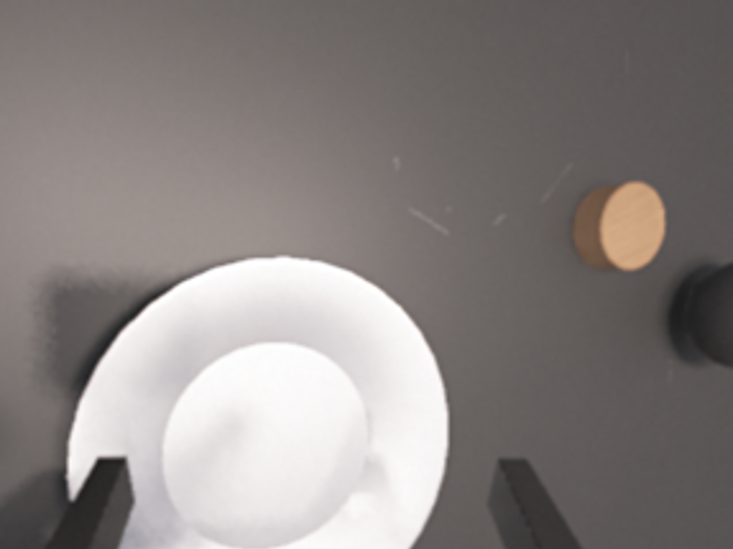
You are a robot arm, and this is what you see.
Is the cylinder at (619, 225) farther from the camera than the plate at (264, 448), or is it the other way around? The cylinder
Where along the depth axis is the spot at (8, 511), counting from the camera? Approximately 21.5cm
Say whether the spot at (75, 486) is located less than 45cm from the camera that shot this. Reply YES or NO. YES
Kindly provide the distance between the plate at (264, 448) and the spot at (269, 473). Approximately 1.4cm
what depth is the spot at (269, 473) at Approximately 26.5cm
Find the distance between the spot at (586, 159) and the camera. Approximately 35.4cm
